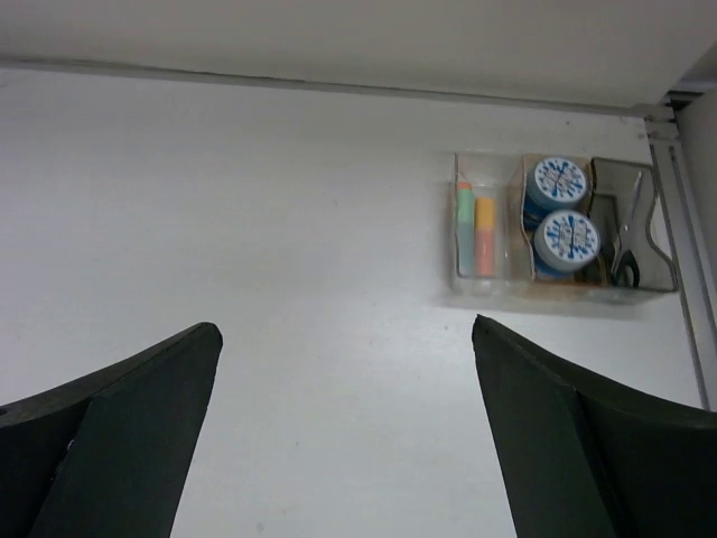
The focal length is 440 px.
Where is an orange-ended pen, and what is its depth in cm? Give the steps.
Location: (484, 252)
Endpoints: (483, 276), (485, 197)
Apparent size = sqrt((485 - 483)^2 + (276 - 197)^2) = 79 px
Actual size ≈ 10.3 cm
Depth = focal length * actual size / apparent size = 440 * 10.3 / 79 = 57.4 cm
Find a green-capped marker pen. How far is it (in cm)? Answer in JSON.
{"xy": [464, 196], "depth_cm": 56.6}
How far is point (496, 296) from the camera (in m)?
0.522
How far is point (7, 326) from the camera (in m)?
0.479
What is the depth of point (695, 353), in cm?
52.4
